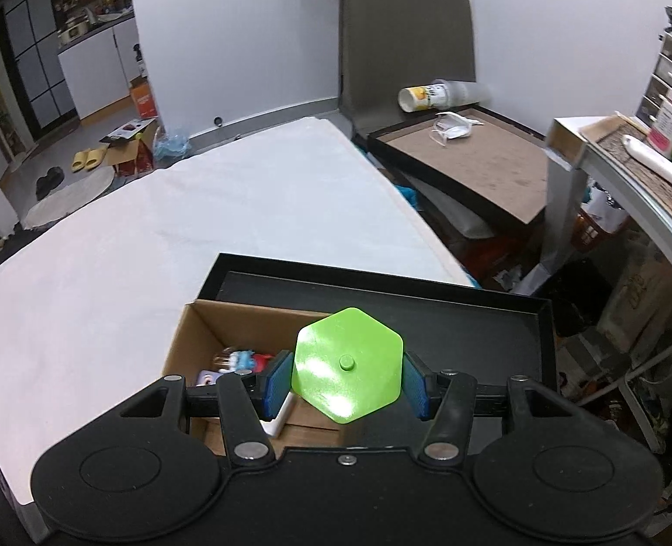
Operator: Say how far the black tray seen at (548, 341) is from the green hexagonal block seen at (347, 365). I need it in millimetres. Reply in plain English.
Robot: They're about 315 mm apart.
Operator: Can you tell how far the green hexagonal block seen at (347, 365) is from the camera? I need it in millimetres. Reply in plain English.
Robot: The depth is 130 mm.
Operator: between the black tray seen at (548, 341) and pixel (114, 178) which is further from camera
Reply in plain English.
Robot: Pixel (114, 178) is the farther one.
Operator: what depth is pixel (398, 415) at
I need it in millimetres. Reply in plain English.
Robot: 307 mm or so.
Operator: I want the one farther from the camera, pixel (157, 233) or pixel (233, 44). Reply in plain English.
Robot: It's pixel (233, 44).
Operator: How do pixel (369, 241) and pixel (205, 38) compare, which is closer to the camera? Reply in plain English.
Robot: The closer one is pixel (369, 241).
Operator: In this picture, how far from the camera is pixel (465, 316)? I need it in millimetres. Reply in plain English.
Robot: Its depth is about 364 mm.
Operator: Now find how far pixel (465, 316) is from pixel (157, 233). I need it in millimetres. Reply in plain English.
Robot: approx 480 mm
